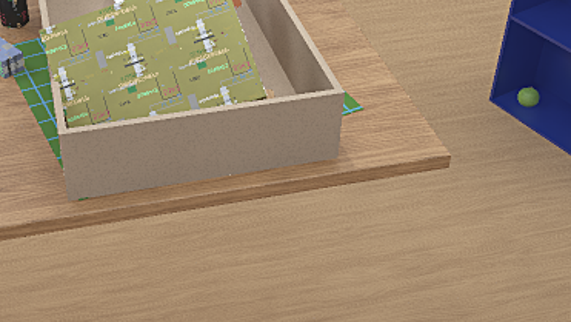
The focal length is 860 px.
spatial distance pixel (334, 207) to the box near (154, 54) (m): 1.3
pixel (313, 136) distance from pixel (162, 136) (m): 0.2
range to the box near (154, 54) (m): 1.2
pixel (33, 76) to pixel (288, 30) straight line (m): 0.4
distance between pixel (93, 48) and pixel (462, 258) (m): 1.4
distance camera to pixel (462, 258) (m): 2.3
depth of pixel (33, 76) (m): 1.4
